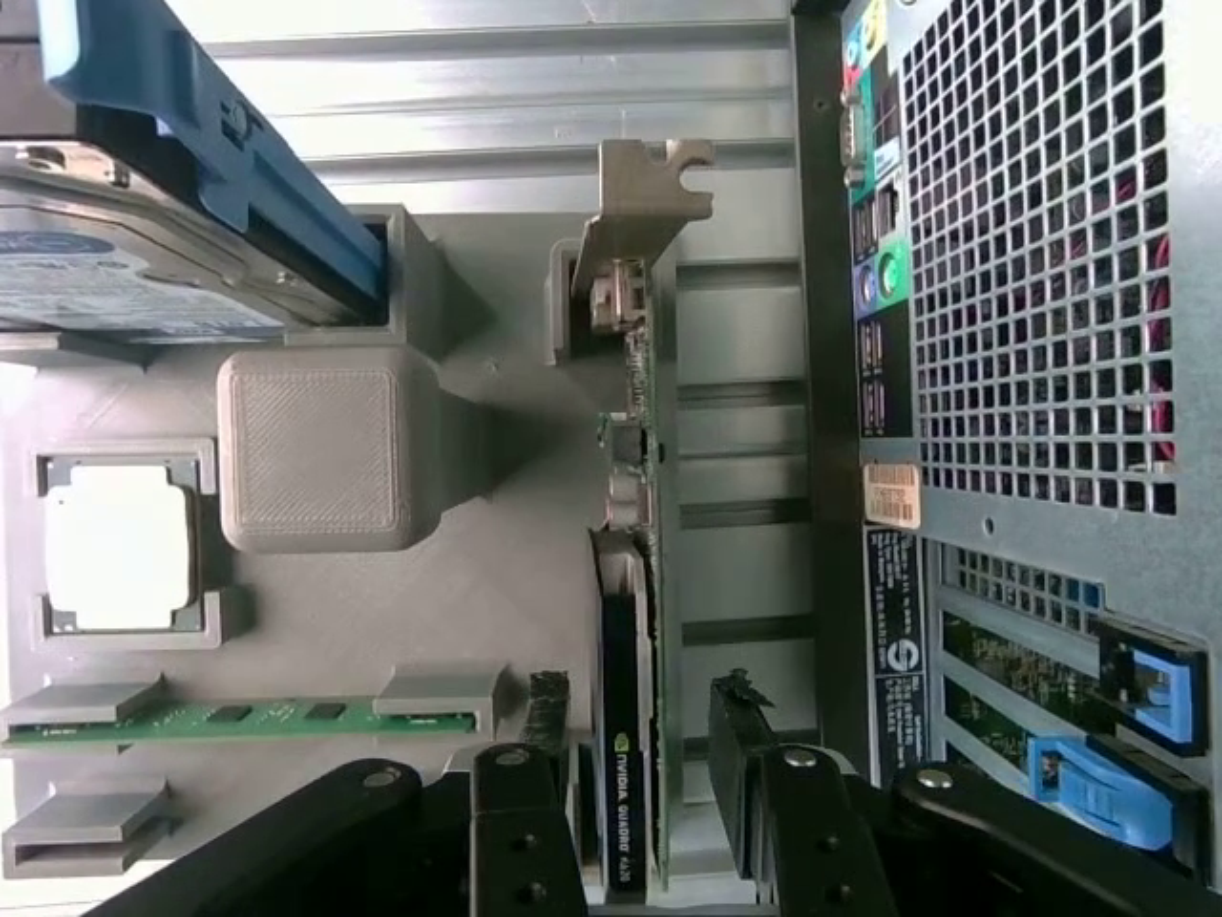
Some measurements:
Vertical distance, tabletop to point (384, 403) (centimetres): 14
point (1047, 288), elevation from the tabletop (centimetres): 11
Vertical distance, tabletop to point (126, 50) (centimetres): 16
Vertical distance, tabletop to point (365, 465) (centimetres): 14
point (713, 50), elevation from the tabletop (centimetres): 0
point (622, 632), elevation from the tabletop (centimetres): 8
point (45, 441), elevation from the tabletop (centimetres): 0
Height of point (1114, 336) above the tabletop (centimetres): 13
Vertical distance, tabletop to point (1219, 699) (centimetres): 15
